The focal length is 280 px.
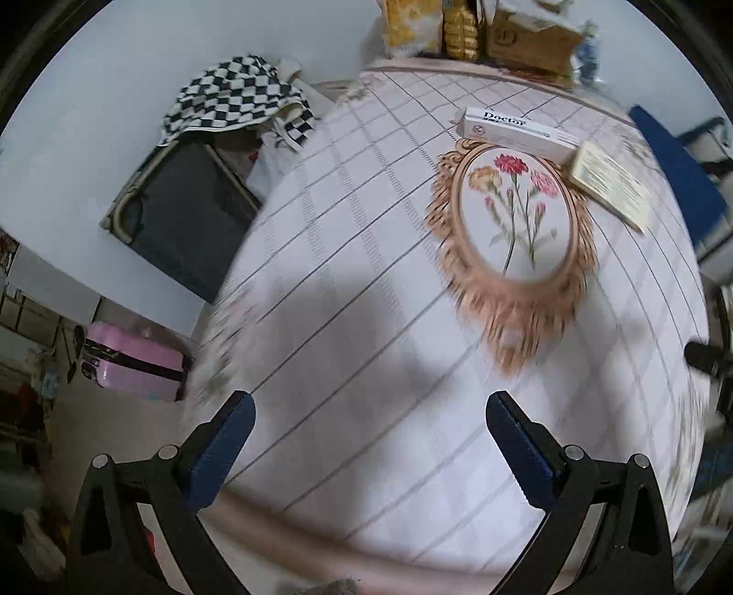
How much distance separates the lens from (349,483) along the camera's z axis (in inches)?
7.97

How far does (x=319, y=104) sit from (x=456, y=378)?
3.106 ft

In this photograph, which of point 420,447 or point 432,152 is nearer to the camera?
point 420,447

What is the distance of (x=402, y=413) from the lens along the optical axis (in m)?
0.217

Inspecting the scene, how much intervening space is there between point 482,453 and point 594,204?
0.320m

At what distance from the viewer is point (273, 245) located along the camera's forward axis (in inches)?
11.94

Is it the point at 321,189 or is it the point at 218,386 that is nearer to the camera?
the point at 218,386

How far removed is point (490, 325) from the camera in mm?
229

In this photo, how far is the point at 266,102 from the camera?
25.74 inches

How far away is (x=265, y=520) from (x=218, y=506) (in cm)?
5.8

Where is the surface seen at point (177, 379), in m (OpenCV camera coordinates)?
(-0.785, 0.282, 0.935)

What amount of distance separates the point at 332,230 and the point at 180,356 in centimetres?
103.4

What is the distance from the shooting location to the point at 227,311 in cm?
28.2

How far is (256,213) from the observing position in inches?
37.67

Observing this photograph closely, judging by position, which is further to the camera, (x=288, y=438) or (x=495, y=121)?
(x=495, y=121)

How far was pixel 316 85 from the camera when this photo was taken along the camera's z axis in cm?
75.9

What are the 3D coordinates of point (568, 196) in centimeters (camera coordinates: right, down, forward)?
(24.5, -14.0, 26.1)

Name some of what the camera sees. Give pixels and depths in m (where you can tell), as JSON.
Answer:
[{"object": "pale folded leaflet", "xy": [611, 185]}, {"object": "checked cloth", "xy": [233, 94], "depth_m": 0.615}, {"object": "white box", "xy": [518, 129], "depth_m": 0.281}, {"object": "pink suitcase", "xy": [135, 363], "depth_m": 0.730}]
